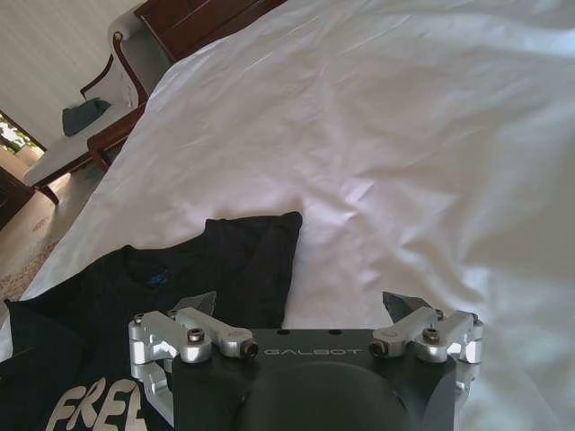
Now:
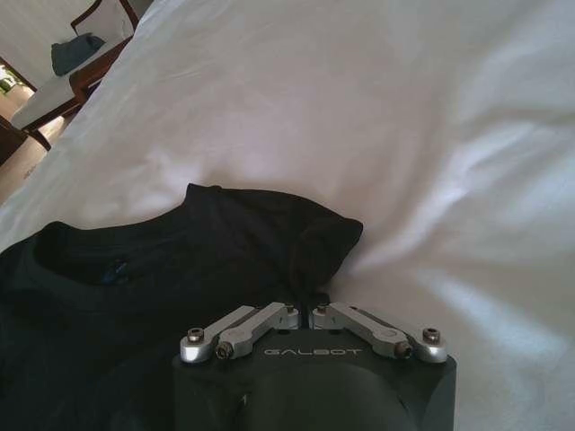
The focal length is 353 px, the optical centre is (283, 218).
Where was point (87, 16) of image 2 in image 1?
[95, 83]
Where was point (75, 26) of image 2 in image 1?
[84, 92]
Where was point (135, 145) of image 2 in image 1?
[163, 197]
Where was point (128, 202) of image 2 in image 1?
[164, 235]
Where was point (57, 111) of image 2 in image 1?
[65, 168]
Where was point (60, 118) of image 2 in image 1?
[67, 174]
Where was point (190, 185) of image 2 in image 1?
[207, 220]
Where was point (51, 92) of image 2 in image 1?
[62, 152]
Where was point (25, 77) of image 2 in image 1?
[36, 138]
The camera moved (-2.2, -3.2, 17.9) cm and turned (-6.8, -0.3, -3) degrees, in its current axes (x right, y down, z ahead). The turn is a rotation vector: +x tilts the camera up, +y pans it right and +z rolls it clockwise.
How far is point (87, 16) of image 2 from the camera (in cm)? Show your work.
In image 1: (95, 83)
Lens distortion: small
Without the rotation = (95, 83) rotated by (6.8, 0.3, 3) degrees = (96, 23)
Disparity in x = 96 − 87 = 9 px, too small to triangulate
Depth by eye ≈ 295.0 cm
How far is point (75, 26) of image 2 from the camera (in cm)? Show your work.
In image 1: (84, 92)
Lens distortion: small
Without the rotation = (84, 92) rotated by (6.8, 0.3, 3) degrees = (84, 32)
Disparity in x = 84 − 75 = 9 px, too small to triangulate
Depth by eye ≈ 305.6 cm
